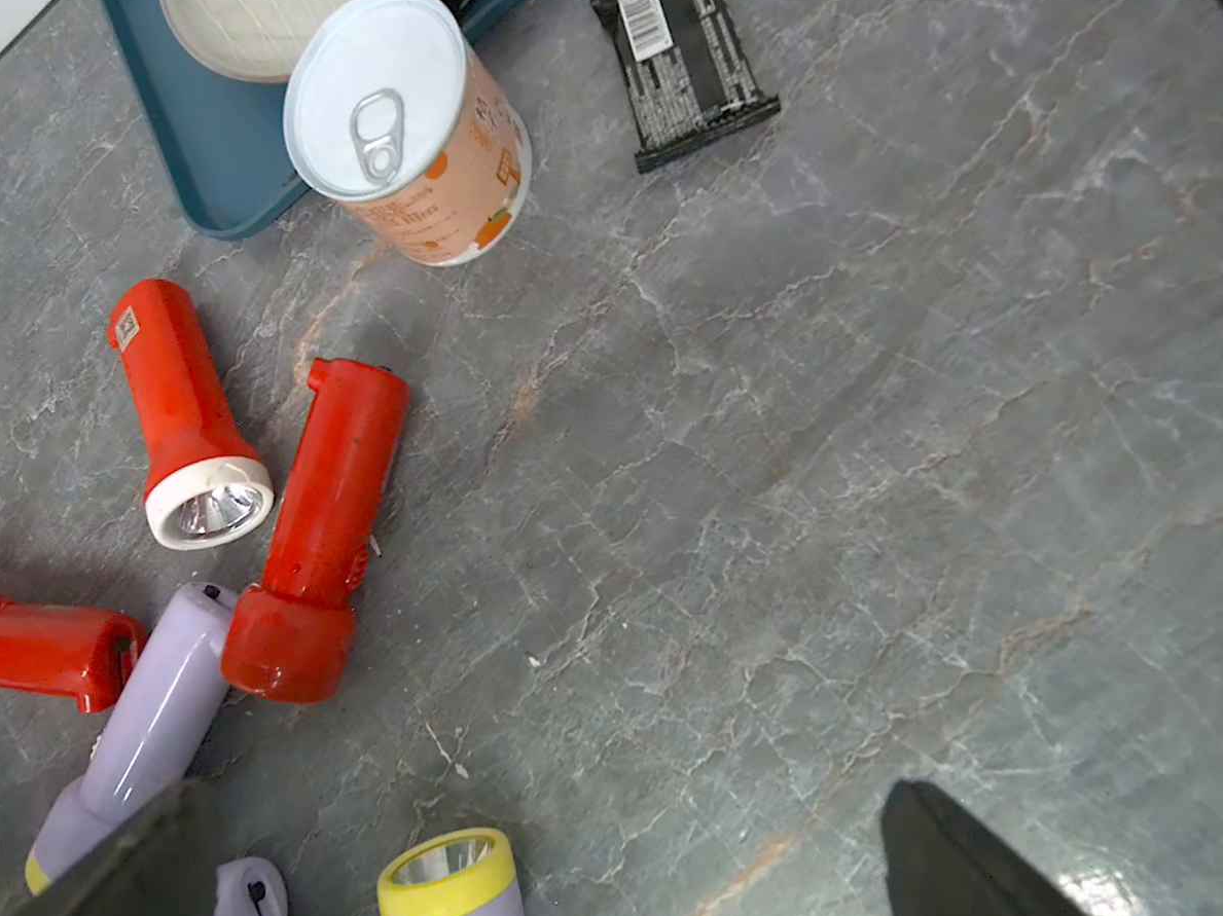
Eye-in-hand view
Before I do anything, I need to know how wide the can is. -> 73 mm.
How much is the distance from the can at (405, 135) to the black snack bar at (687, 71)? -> 107 mm.
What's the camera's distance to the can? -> 239 mm.
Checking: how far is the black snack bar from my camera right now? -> 257 mm.
